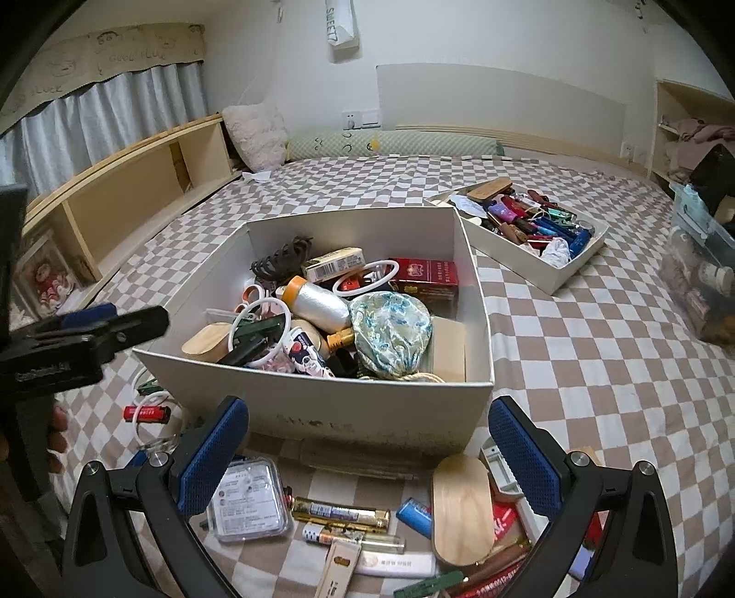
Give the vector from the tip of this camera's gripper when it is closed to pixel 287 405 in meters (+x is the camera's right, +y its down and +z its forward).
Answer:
(-0.060, 0.027, 0.061)

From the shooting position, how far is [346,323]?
0.989 ft

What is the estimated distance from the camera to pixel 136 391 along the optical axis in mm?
280

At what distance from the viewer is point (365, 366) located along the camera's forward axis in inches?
9.74

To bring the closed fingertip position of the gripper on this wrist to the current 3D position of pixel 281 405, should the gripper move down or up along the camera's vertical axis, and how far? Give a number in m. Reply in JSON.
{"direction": "down", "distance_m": 0.028}

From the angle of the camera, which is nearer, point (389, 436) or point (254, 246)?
point (389, 436)

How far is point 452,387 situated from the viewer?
0.478 ft

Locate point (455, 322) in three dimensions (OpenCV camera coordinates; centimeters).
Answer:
(8.4, 0.6, 27.3)

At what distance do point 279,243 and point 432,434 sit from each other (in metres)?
0.34

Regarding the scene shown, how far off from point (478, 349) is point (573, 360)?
171 millimetres

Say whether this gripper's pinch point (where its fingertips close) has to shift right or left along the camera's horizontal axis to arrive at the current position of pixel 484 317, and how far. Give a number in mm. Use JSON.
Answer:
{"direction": "right", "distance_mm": 77}

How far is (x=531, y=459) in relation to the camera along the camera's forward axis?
7.1 centimetres

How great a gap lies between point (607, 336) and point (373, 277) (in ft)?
1.08

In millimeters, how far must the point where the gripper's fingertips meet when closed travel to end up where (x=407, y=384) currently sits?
27

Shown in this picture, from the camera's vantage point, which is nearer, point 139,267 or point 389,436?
point 389,436

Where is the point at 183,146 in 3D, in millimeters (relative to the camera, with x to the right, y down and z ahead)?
(-787, -715, 845)

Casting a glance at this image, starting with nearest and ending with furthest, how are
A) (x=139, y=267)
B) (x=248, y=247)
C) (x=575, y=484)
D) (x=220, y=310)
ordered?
(x=575, y=484) < (x=220, y=310) < (x=248, y=247) < (x=139, y=267)

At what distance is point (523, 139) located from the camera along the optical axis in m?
0.91

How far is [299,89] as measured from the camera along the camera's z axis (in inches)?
36.69

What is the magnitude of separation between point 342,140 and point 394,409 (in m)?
1.14

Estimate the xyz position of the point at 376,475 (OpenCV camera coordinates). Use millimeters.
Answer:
(5, 129, 205)

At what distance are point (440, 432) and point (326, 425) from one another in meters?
0.08

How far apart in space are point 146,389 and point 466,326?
1.281 feet

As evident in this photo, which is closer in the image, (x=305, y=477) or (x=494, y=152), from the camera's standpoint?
(x=305, y=477)

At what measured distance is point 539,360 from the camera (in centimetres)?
27.5

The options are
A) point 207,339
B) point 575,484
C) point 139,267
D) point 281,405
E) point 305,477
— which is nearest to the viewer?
point 575,484

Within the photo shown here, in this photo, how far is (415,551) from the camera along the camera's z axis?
15.4 centimetres
